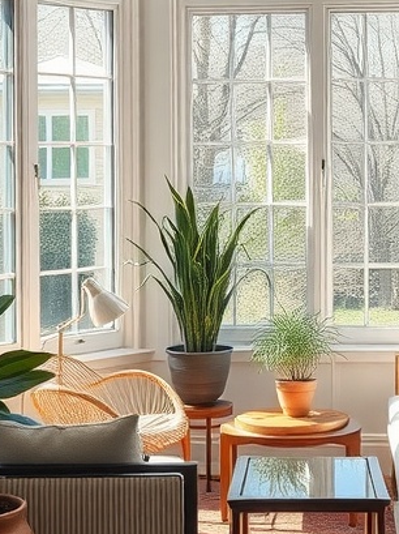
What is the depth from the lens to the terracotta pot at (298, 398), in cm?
570.7
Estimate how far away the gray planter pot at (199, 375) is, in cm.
598.0
